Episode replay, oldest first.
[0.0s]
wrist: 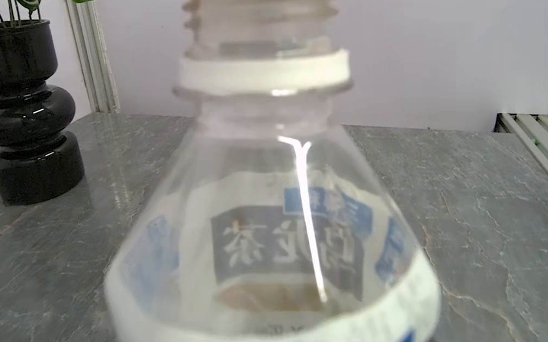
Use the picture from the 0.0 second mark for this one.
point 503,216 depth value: 35.6 cm
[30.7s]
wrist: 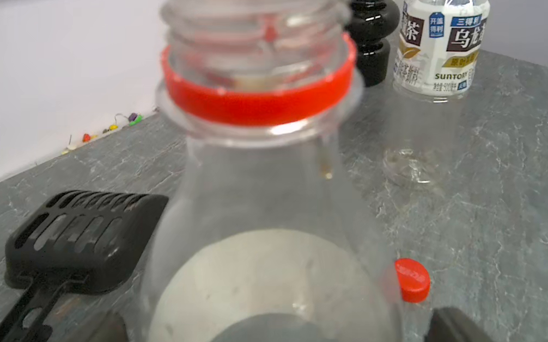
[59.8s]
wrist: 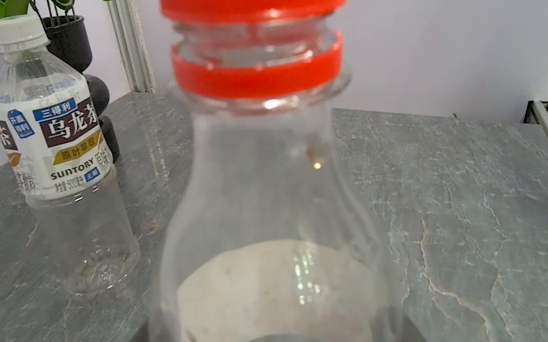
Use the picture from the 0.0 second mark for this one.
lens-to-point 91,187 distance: 43.8 cm
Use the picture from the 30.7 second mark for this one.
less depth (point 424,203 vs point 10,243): point 10,243
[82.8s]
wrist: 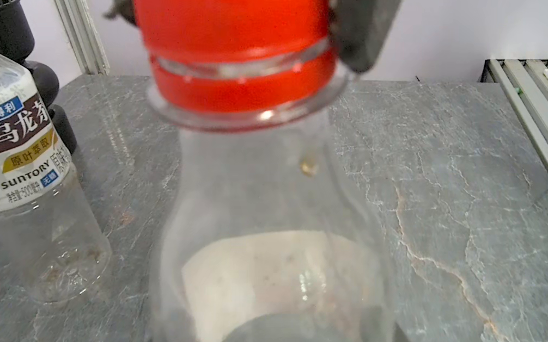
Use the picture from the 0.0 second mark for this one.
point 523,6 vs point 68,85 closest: point 523,6
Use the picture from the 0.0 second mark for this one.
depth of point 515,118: 56.4 cm
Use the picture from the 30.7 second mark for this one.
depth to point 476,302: 28.3 cm
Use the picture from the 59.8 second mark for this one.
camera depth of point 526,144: 45.2 cm
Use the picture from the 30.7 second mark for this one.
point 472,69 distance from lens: 30.4 cm
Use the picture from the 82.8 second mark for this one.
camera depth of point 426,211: 34.0 cm
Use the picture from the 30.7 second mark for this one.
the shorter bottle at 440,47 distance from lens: 28.7 cm
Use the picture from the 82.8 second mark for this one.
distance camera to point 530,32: 52.7 cm
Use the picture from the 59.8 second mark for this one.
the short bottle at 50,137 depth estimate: 24.1 cm
